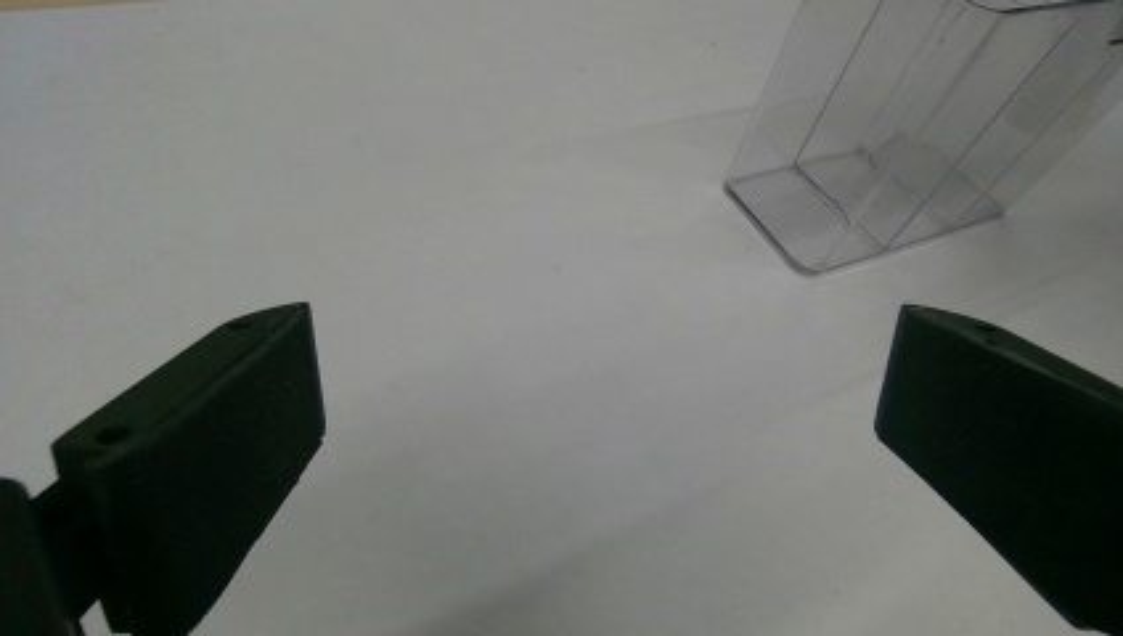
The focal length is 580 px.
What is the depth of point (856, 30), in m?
0.177
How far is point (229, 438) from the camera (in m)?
0.068
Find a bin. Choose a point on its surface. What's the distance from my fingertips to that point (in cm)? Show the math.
Where the fingertips would meet: pixel (613, 351), depth ≈ 11.2 cm
Bin: pixel (915, 147), depth ≈ 18.0 cm
Forward = object depth − fingertip depth = 18.0 − 11.2 = 6.8 cm
Right of the fingertips ≈ 10.2 cm
Down from the fingertips ≈ -6.1 cm
Distance = √(forward² + right² + down²) = √(6.8² + 10.2² + (-6.1)²) = 13.7 cm
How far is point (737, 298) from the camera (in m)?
0.212
